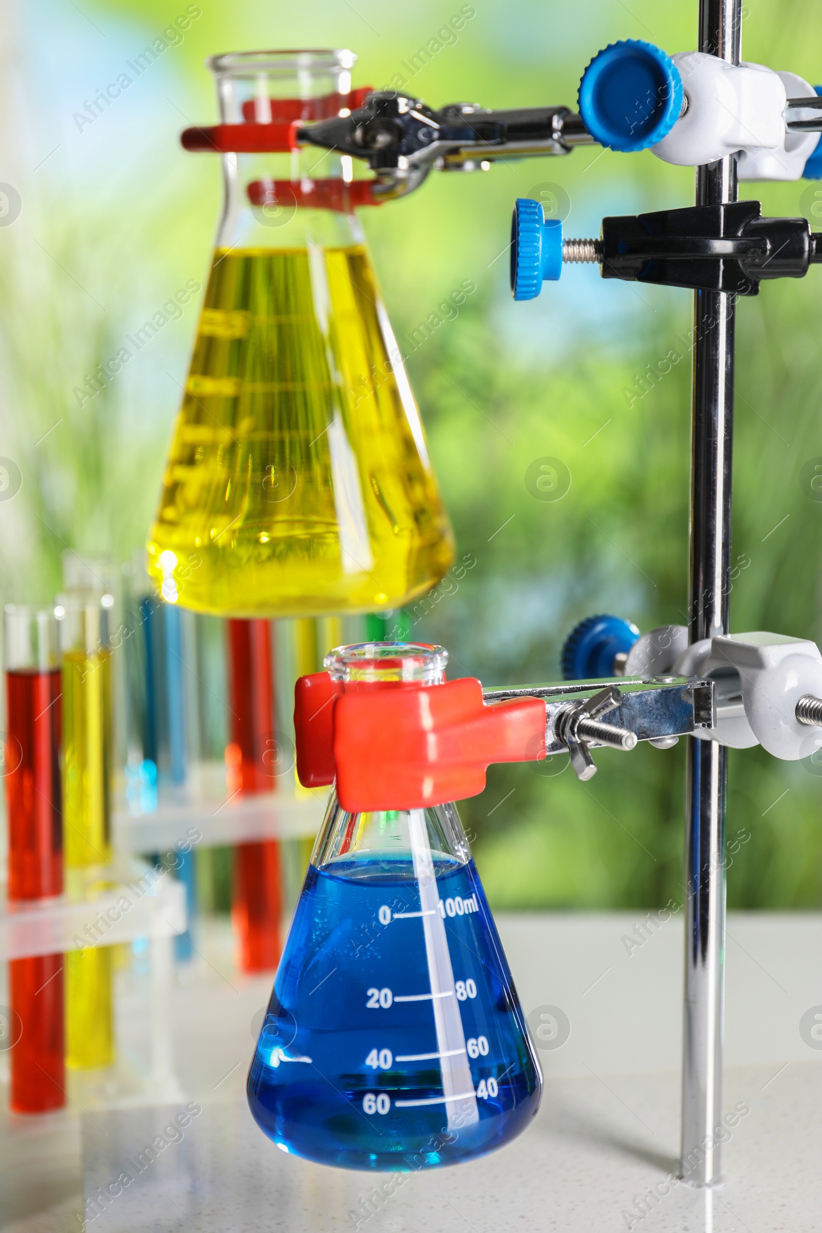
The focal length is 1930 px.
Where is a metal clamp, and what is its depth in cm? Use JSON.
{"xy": [621, 710], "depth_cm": 40.9}
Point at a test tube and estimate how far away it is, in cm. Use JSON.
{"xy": [88, 814], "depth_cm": 59.1}
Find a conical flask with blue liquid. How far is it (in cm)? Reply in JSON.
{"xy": [392, 988], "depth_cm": 40.0}
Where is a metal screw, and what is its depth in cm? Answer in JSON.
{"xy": [591, 730], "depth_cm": 39.9}
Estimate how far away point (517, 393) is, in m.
0.92
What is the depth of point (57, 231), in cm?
89.0
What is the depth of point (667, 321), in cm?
91.5
